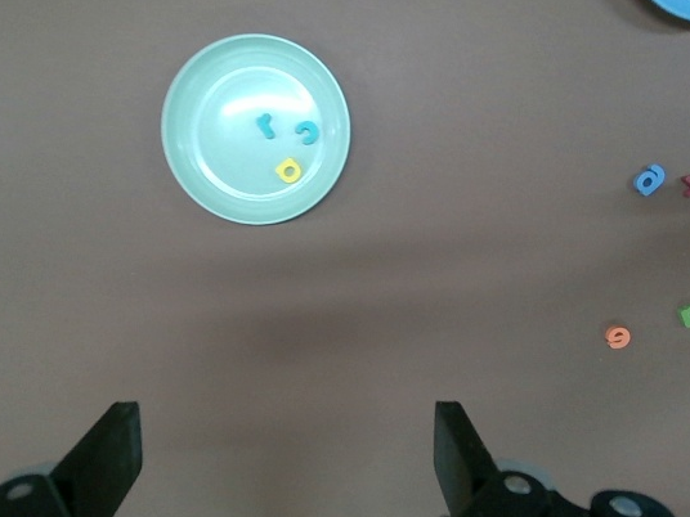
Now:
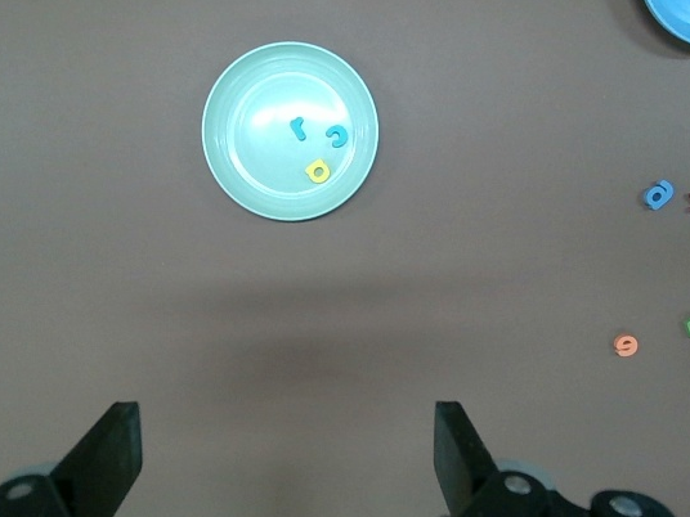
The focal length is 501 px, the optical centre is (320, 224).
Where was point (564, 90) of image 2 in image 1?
[547, 73]
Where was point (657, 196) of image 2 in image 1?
[647, 181]
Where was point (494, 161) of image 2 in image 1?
[475, 152]
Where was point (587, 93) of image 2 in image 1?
[572, 75]
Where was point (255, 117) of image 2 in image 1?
[219, 116]
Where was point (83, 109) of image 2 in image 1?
[36, 116]
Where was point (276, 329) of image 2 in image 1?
[254, 336]
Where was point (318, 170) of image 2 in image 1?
[289, 169]
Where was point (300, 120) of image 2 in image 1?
[267, 117]
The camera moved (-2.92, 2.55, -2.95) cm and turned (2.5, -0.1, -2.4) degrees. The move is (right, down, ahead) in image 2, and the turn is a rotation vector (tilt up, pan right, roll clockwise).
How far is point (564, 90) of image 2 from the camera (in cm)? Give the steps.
In image 1: (547, 73)
Lens distortion: small
Corrected for the turn = (547, 73) rotated by (-2.5, 0.1, 2.4) degrees = (551, 106)
Disparity in y = 106 - 90 = 16 px
Pixels from centre = 106 - 224 = -118 px
Depth = (focal length * move down - pixels from centre * move ahead) / disparity = (501 * 2.55 - (-118) * (-2.95)) / 16 = (1277.55 - 348.1) / 16 = 929.45 / 16 = 58.1 cm
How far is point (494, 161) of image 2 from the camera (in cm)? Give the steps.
In image 1: (475, 152)
Lens distortion: small
Corrected for the turn = (475, 152) rotated by (-2.5, 0.1, 2.4) degrees = (478, 181)
Disparity in y = 181 - 161 = 20 px
Pixels from centre = 181 - 224 = -43 px
Depth = (focal length * move down - pixels from centre * move ahead) / disparity = (501 * 2.55 - (-43) * (-2.95)) / 20 = (1277.55 - 126.85) / 20 = 1150.7 / 20 = 57.5 cm
